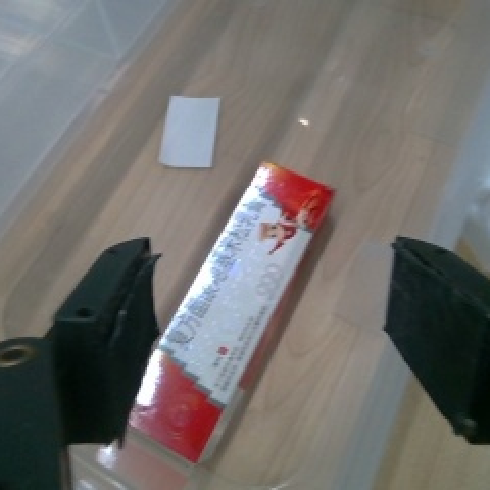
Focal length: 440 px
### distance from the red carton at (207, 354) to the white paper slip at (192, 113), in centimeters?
around 15.3 centimeters

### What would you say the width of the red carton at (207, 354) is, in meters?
around 0.040 meters

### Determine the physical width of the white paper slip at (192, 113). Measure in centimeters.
around 3.1 centimeters

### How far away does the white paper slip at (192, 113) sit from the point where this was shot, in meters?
around 0.273 meters

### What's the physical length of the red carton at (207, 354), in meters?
around 0.138 meters

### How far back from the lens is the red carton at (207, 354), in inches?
around 7.6 inches

